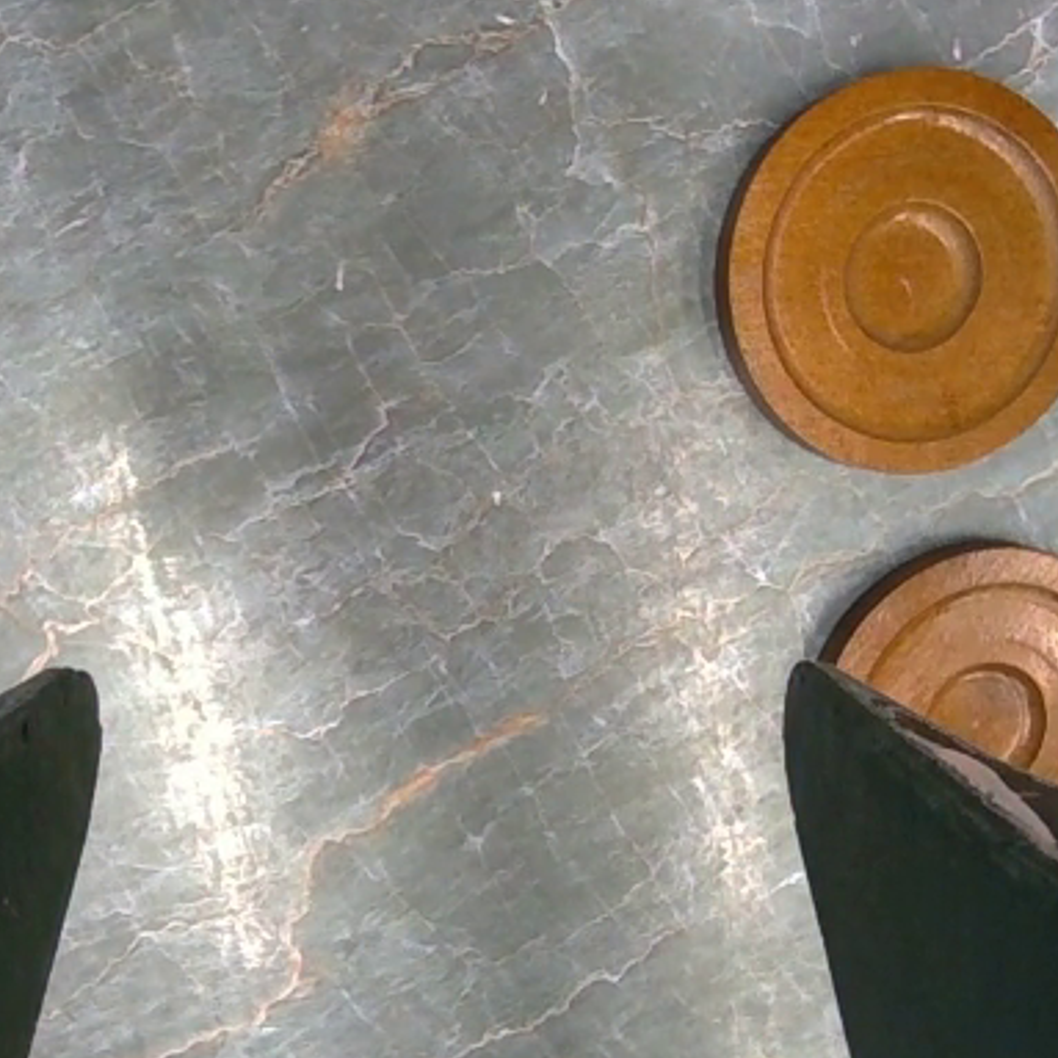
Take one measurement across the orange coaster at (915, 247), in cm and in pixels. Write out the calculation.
Physical span ~ 10.7 cm
Edges: (912, 70), (912, 470)
Span in the image = 470 - 70 = 400 px
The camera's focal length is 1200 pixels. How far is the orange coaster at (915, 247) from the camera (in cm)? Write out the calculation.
Distance = focal length * physical span / span in the image = 1200 * 10.7 / 400 = 32.1 cm
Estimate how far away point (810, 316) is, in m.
0.325
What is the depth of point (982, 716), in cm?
35.8
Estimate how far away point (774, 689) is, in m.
0.351
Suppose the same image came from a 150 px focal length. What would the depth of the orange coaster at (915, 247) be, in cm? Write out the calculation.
Distance = focal length * physical span / span in the image = 150 * 10.7 / 400 = 4.0 cm
